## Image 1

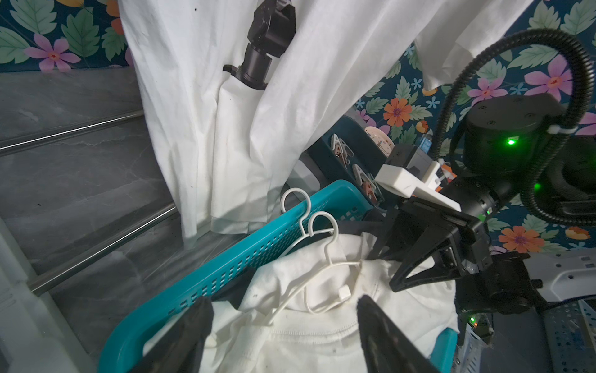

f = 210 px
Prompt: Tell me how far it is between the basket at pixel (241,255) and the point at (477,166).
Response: 27.1 cm

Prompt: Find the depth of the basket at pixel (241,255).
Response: 21.8 cm

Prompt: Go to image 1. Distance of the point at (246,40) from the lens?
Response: 26.3 cm

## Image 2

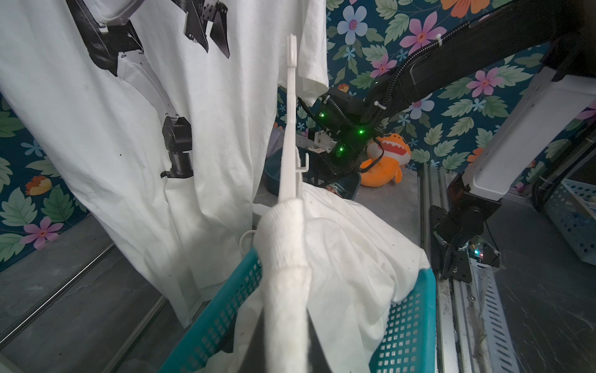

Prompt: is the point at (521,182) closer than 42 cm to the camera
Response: No

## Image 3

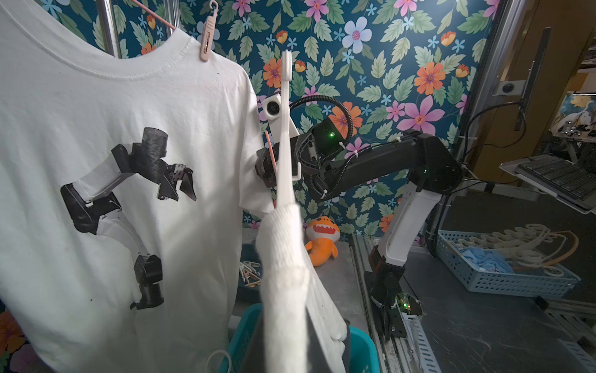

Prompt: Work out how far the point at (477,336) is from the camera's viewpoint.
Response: 53.4 cm

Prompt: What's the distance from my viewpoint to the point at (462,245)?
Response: 78.8 cm

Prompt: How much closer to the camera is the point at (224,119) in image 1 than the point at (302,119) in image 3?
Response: 48.5 cm

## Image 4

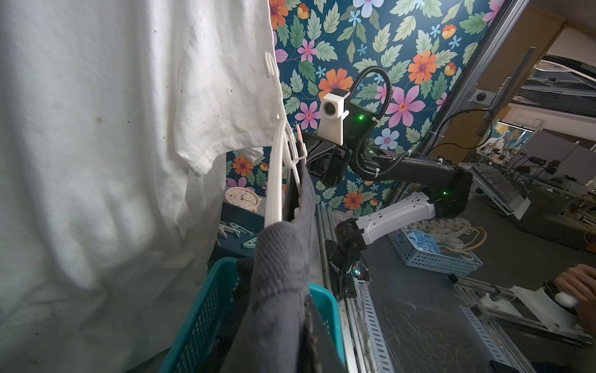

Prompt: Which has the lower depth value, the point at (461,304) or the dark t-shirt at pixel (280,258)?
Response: The dark t-shirt at pixel (280,258)

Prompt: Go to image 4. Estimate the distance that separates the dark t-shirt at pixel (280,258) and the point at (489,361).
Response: 82.9 cm

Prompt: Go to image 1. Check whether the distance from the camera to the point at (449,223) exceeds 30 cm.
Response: No

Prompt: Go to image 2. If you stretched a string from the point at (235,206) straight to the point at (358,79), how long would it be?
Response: 57.6 cm

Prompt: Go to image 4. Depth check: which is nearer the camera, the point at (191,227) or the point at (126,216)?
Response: The point at (126,216)

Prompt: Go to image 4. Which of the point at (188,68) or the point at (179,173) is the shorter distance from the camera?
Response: The point at (188,68)

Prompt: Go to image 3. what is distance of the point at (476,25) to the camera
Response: 63.3 cm

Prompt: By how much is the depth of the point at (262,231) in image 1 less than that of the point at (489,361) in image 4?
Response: 31.4 cm

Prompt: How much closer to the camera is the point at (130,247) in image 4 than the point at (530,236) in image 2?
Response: 22.4 cm

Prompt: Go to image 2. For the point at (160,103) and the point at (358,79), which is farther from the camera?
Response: The point at (358,79)

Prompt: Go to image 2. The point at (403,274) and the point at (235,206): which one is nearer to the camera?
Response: The point at (403,274)

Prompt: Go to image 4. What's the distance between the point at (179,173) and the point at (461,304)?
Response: 92.7 cm

